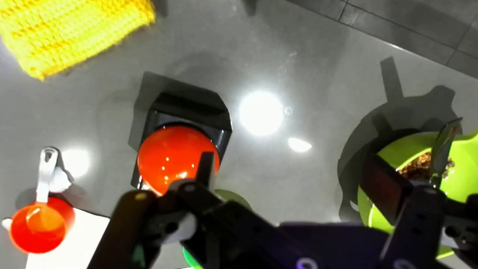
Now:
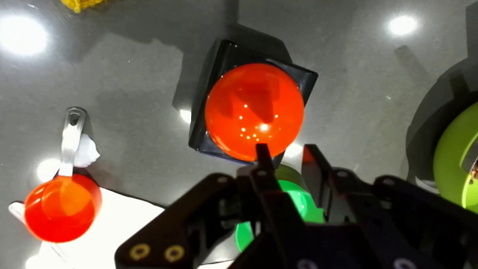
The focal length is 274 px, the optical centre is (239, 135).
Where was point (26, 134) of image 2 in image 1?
[12, 167]
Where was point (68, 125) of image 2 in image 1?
[43, 161]
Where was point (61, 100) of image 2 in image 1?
[38, 141]
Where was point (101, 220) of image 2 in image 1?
[74, 234]
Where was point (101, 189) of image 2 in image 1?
[74, 210]
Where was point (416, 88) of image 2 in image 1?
[341, 128]
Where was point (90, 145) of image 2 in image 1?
[62, 175]
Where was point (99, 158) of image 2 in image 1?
[71, 186]
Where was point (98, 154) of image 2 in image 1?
[69, 183]
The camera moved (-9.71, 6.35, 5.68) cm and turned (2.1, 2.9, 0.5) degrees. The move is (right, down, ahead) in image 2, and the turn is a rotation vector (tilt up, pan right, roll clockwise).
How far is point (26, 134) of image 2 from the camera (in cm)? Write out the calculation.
Same point in image 1: (12, 167)
Lens distortion: small
Without the rotation = (12, 167) rotated by (-2.1, -2.9, -0.5) degrees = (-13, 181)
Parallax in y = 181 - 134 = 47 px
Pixels from centre = 181 - 135 = 46 px
Depth = (focal length * move down - pixels from centre * move ahead) / parallax = (274 * 6.35 - 46 * 5.68) / 47 = (1739.9 - 261.28) / 47 = 1478.62 / 47 = 31.5 cm
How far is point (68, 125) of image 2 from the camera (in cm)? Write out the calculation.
Same point in image 1: (43, 161)
Lens distortion: small
Without the rotation = (43, 161) rotated by (-2.1, -2.9, -0.5) degrees = (21, 174)
Parallax in y = 174 - 125 = 49 px
Pixels from centre = 174 - 135 = 39 px
Depth = (focal length * move down - pixels from centre * move ahead) / parallax = (274 * 6.35 - 39 * 5.68) / 49 = (1739.9 - 221.52) / 49 = 1518.38 / 49 = 31.0 cm
